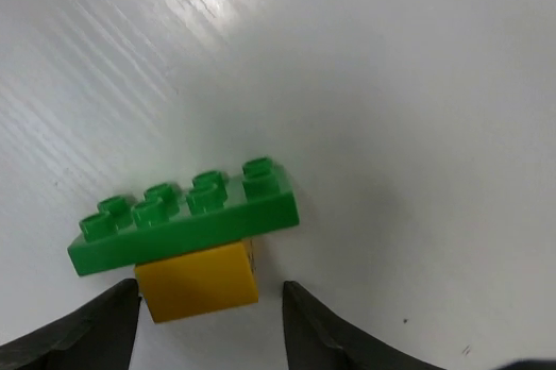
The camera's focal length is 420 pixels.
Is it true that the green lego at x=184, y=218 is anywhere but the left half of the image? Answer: No.
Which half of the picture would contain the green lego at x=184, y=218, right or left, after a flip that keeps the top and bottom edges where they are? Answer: Right.
